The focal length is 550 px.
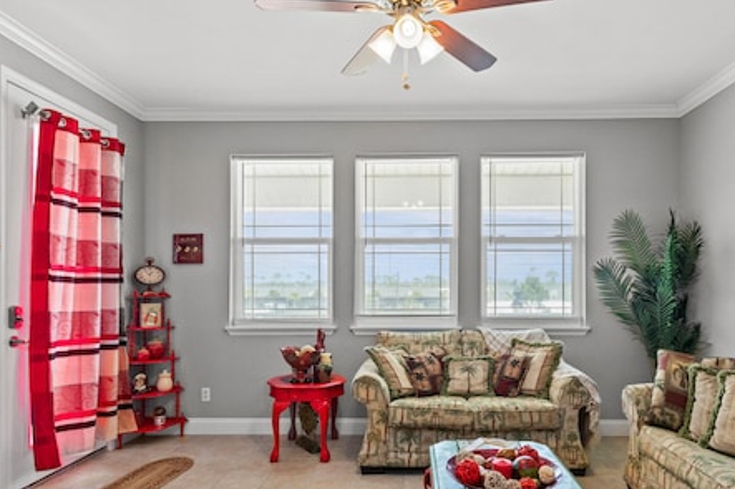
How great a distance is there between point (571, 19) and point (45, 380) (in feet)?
12.1

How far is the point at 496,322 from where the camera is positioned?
176 inches

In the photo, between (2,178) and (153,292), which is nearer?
(2,178)

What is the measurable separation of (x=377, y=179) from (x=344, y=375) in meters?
1.66

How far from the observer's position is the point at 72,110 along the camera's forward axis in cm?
394

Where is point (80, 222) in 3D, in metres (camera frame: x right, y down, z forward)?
(-1.89, -0.13, 3.83)

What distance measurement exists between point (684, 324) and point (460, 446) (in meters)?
2.50

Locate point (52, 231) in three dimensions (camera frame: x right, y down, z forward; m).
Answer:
(-1.90, -0.07, 3.52)

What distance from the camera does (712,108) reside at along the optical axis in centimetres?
390

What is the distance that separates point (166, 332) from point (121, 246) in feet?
2.62

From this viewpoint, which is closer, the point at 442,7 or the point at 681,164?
the point at 442,7

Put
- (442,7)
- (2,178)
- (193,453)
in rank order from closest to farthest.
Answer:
1. (442,7)
2. (2,178)
3. (193,453)

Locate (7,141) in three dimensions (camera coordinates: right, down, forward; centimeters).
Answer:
(-203, -57, 334)

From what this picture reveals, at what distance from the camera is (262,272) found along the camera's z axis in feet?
15.6

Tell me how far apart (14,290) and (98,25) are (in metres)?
1.59

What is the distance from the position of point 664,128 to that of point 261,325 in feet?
12.2

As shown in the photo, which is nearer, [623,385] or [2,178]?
[2,178]

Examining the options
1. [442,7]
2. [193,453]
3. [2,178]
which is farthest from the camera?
[193,453]

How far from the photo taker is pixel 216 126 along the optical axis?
4.84 metres

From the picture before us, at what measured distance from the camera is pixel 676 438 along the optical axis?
2.67 metres

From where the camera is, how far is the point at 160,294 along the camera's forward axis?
458 cm

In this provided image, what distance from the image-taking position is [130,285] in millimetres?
4616

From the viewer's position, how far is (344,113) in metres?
4.67
